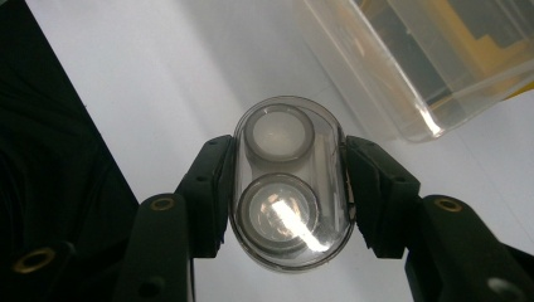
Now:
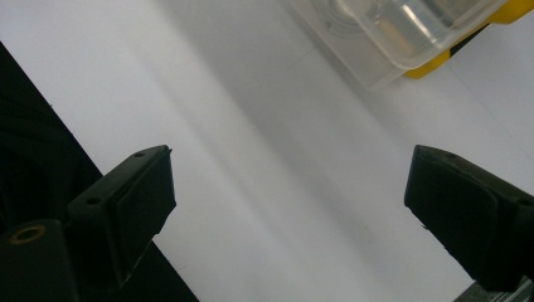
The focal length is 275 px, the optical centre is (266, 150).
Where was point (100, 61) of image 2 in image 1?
[134, 71]
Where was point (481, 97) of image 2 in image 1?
[473, 151]
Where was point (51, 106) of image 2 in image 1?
[85, 106]
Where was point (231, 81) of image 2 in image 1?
[250, 105]
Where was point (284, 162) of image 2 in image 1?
hidden
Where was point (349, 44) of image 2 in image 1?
[361, 87]
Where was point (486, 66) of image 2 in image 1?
[481, 123]
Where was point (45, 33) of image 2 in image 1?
[90, 39]
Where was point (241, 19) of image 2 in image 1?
[267, 51]
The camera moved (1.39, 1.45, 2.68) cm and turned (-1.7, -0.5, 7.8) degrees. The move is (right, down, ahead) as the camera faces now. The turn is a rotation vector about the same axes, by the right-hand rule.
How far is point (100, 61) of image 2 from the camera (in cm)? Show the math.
Same point in image 1: (134, 71)
Lens distortion: small
Without the rotation = (134, 71) rotated by (1.7, 0.5, -7.8) degrees = (126, 81)
Shift in x = 126 - 100 = 26 px
Pixels from centre = 126 - 266 = -140 px
Depth = (focal length · move right - pixels from centre · move ahead) / shift = (275 · 1.39 - (-140) · 2.68) / 26 = (382.25 - (-375.2)) / 26 = 757.45 / 26 = 29.1 cm
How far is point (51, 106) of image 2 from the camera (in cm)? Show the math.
Same point in image 1: (85, 106)
Lens distortion: small
Without the rotation = (85, 106) rotated by (1.7, 0.5, -7.8) degrees = (83, 123)
Shift in x = 83 - 51 = 32 px
Pixels from centre = 83 - 266 = -183 px
Depth = (focal length · move right - pixels from centre · move ahead) / shift = (275 · 1.39 - (-183) · 2.68) / 32 = (382.25 - (-490.44)) / 32 = 872.69 / 32 = 27.3 cm
